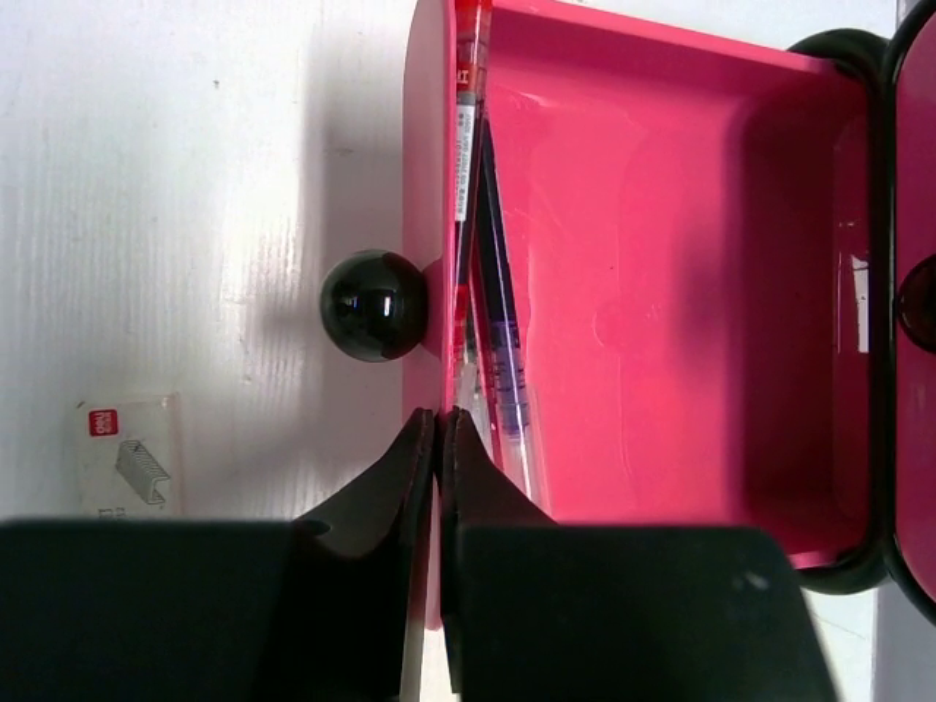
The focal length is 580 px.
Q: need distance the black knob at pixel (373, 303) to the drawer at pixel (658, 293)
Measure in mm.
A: 115mm.
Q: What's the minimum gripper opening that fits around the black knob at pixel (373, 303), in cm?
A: 2.9cm.
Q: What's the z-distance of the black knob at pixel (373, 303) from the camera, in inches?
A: 5.7in.
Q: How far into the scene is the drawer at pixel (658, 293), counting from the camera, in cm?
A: 21.1cm.
